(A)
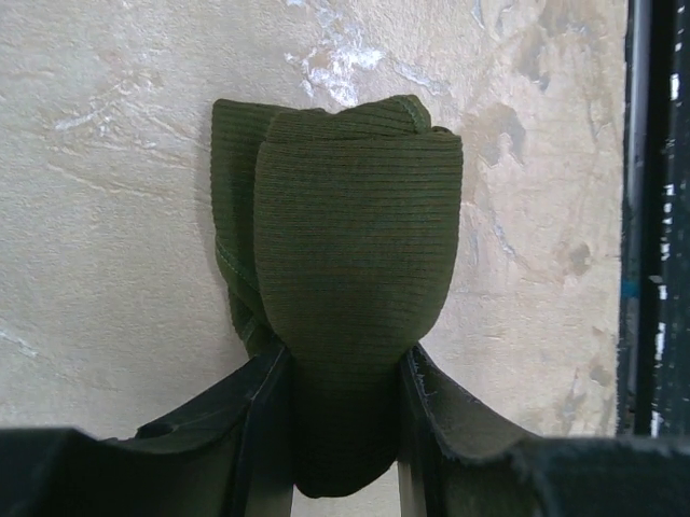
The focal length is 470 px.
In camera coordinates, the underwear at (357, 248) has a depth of 10.9 centimeters.
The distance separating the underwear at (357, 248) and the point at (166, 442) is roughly 5.9 centimeters.
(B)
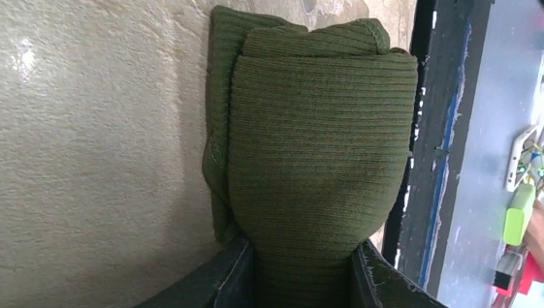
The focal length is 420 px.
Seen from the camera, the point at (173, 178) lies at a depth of 12.1 centimeters.
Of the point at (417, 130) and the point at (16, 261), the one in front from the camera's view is the point at (16, 261).
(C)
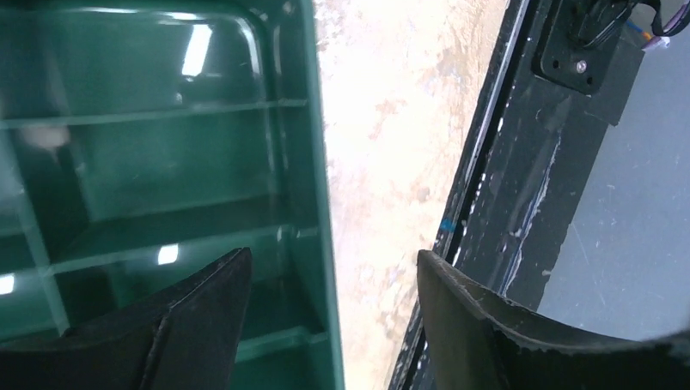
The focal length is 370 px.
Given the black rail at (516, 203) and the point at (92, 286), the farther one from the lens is the black rail at (516, 203).
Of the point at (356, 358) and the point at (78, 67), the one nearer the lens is the point at (78, 67).
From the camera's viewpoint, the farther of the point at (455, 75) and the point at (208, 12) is the point at (455, 75).
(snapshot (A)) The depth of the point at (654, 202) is 19.7 centimeters.
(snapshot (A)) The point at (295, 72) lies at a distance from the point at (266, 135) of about 3.2 centimeters.
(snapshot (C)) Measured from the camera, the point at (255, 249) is 25.0 centimeters away.
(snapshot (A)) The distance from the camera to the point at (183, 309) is 14.3 centimeters.
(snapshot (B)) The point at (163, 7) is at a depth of 10.8 centimeters.
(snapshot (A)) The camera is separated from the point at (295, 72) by 14.2 centimeters.
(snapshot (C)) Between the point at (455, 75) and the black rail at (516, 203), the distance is 12.3 centimeters.
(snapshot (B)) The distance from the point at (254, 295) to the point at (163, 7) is 7.5 centimeters.
